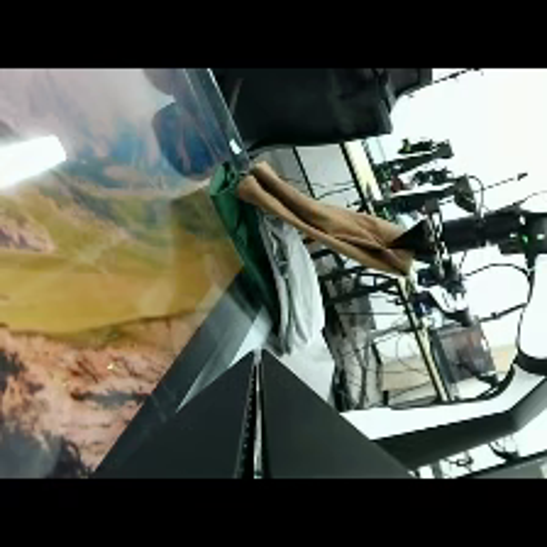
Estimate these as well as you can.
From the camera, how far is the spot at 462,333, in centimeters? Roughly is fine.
about 301cm
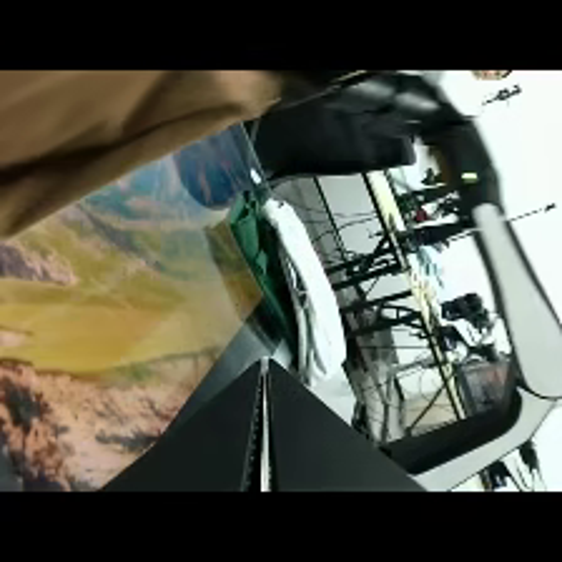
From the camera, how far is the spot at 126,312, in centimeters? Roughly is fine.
about 64cm
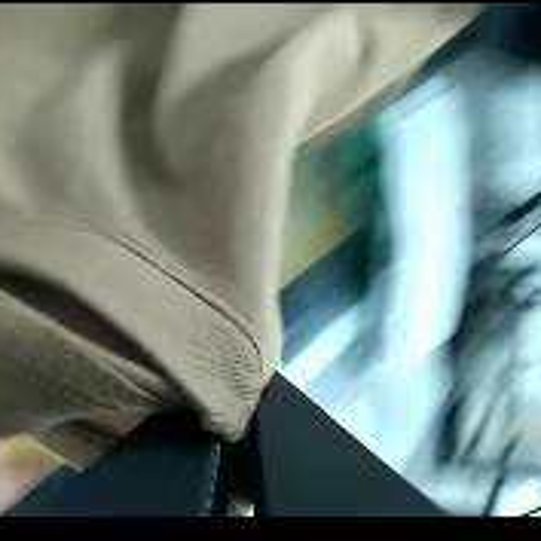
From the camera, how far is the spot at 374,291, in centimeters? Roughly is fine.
about 93cm
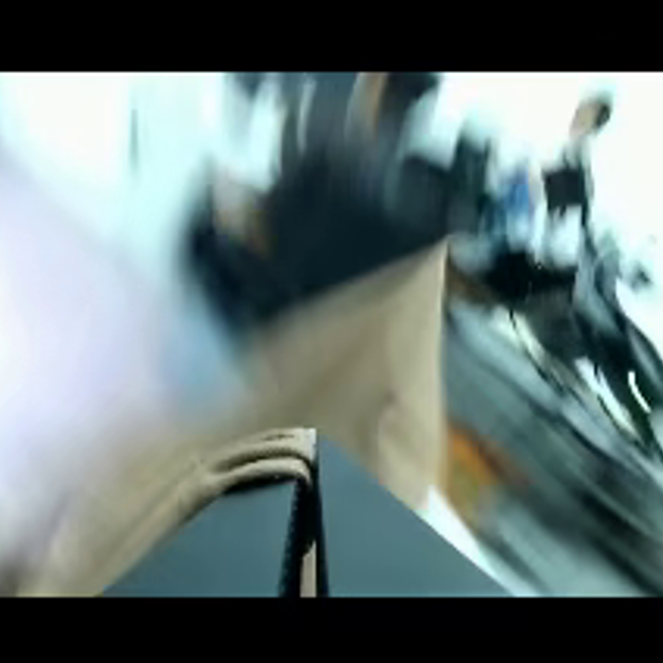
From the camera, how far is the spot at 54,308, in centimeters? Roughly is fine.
about 107cm
